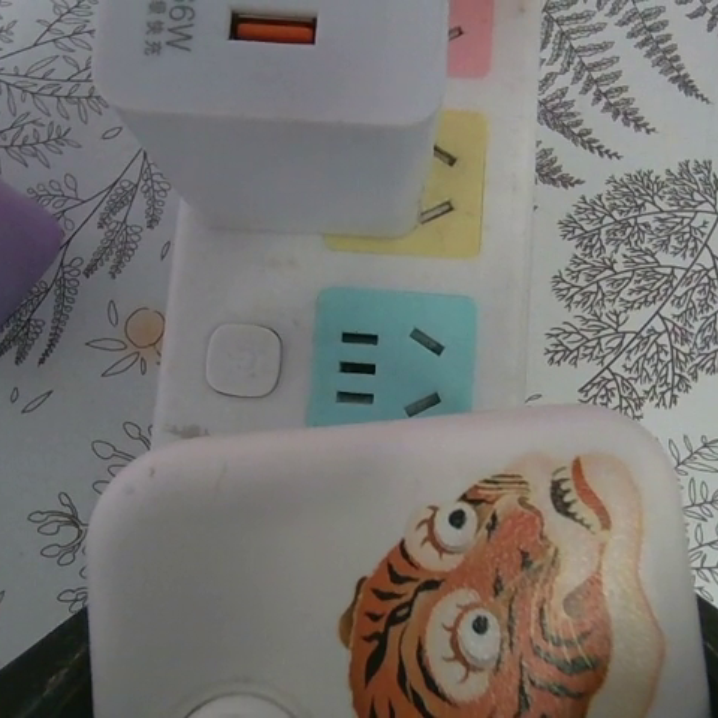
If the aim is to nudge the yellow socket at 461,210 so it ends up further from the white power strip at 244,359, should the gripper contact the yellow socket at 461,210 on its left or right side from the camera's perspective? left
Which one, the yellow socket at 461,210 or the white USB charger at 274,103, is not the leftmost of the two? the yellow socket
